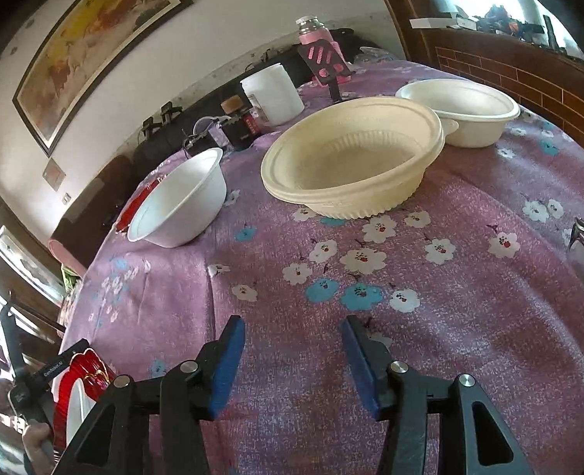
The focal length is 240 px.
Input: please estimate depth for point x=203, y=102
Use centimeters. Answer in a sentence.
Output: The estimated depth of point x=203, y=102 from the camera is 132.2 cm.
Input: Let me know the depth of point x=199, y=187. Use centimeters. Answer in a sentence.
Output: The range from the camera to point x=199, y=187 is 20.7 cm.
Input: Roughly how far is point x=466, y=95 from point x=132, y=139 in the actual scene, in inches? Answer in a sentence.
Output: distance from point x=466, y=95 to point x=132, y=139 is roughly 81.7 in
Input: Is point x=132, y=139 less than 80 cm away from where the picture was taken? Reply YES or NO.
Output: NO
